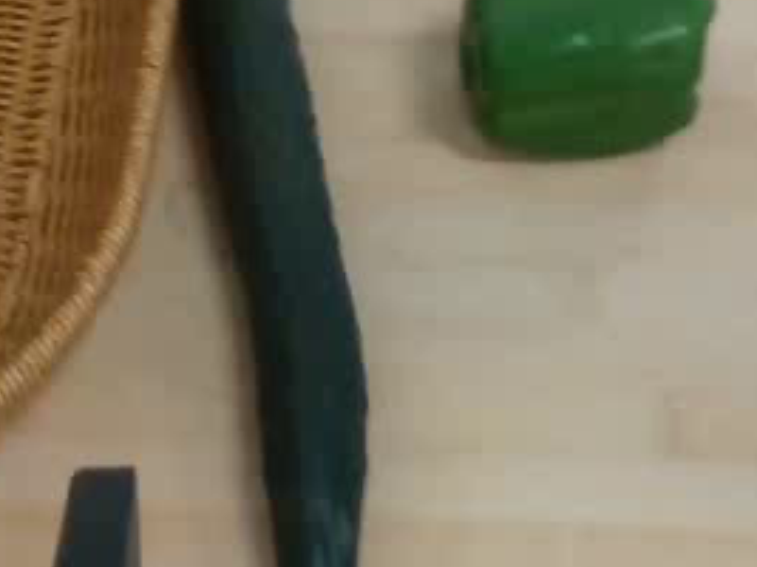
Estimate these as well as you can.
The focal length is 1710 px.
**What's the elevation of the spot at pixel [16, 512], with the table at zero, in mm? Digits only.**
0

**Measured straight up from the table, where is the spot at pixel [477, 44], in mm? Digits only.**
50

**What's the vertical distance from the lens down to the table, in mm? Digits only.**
518

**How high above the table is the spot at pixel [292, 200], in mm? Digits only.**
38

